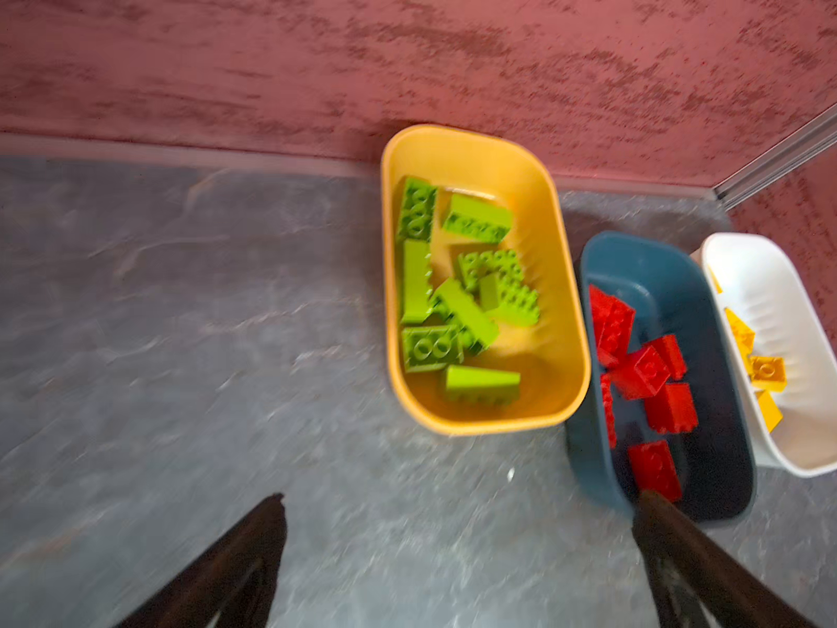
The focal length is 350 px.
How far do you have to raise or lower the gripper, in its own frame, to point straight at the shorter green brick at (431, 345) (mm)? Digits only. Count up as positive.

-67

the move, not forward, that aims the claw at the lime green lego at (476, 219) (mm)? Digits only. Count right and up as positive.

[20, 10]

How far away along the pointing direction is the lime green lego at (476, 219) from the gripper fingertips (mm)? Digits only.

278

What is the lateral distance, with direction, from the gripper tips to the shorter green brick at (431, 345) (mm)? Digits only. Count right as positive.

-21

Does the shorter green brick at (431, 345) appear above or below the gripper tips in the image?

Above.

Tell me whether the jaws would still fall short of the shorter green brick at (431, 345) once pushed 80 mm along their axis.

Yep.

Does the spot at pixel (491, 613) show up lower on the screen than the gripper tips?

Yep.

